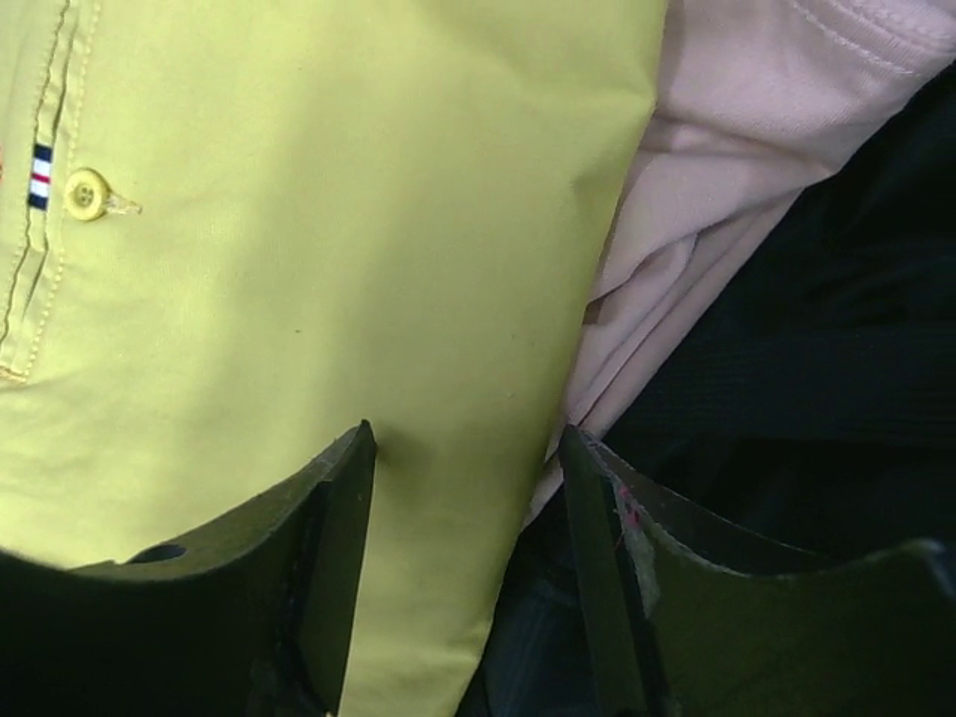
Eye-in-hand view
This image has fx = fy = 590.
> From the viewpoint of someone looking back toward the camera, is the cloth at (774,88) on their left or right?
left
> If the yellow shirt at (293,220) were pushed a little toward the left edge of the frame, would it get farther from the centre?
yes
